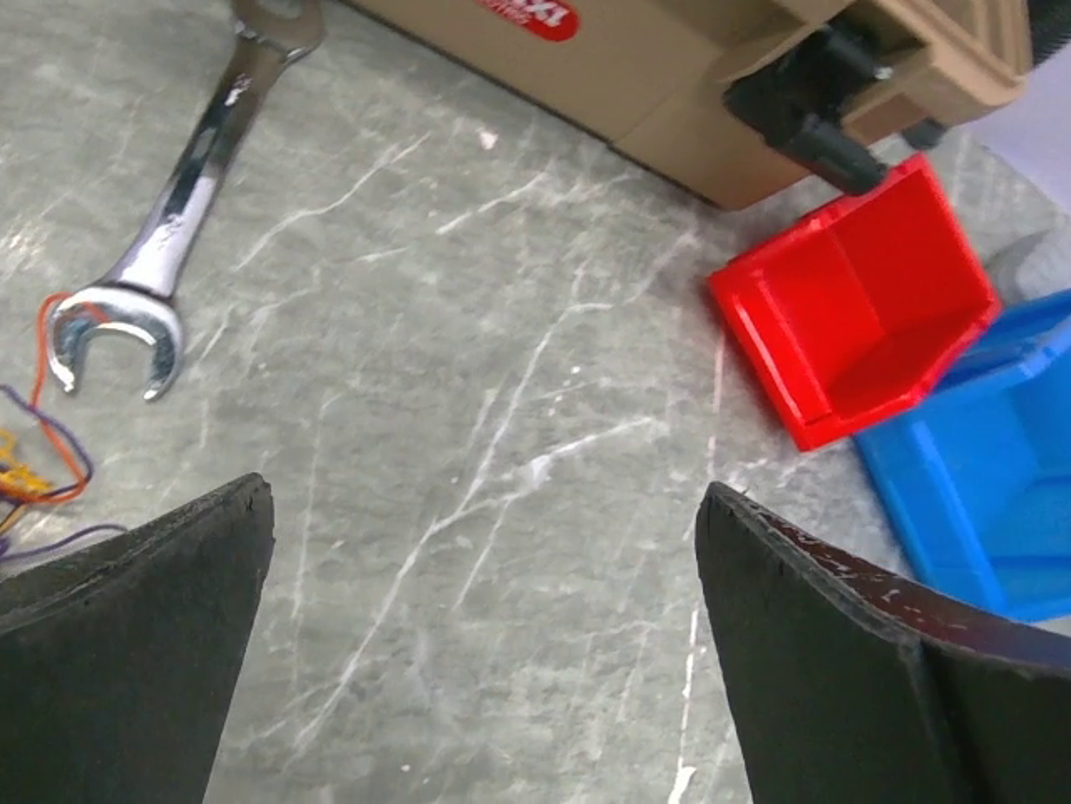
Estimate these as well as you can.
Would a person facing the camera need to reach to their left to get the blue bin @ (1040, 473)? Yes.
Between the blue bin @ (1040, 473) and the image centre, which has the larger pixel x-coordinate, the object or the centre? The object.
